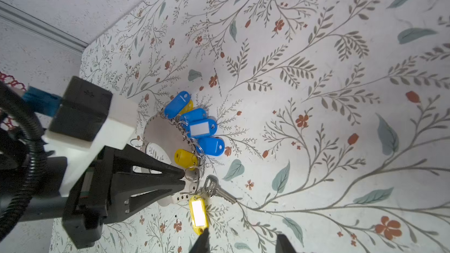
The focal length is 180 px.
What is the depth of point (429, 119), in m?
0.135
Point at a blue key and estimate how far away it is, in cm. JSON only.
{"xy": [202, 128], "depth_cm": 25.1}
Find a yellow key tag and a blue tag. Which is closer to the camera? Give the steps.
Yellow key tag: at (196, 203), depth: about 23.4 cm
Blue tag: at (175, 107), depth: about 27.9 cm
Comparison: 23.4 < 27.9
Closer: yellow key tag
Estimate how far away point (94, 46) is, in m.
0.565
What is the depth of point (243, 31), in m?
0.244
